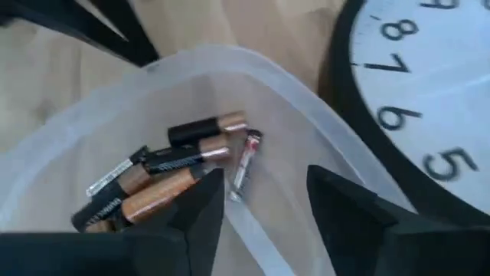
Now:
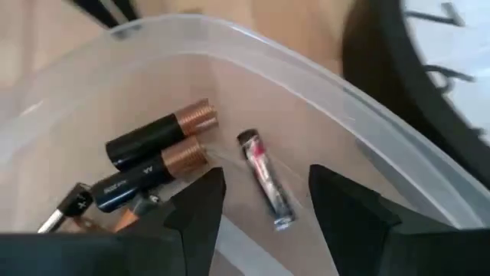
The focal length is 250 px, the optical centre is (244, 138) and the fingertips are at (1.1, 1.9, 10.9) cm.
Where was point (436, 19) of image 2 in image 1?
[388, 68]
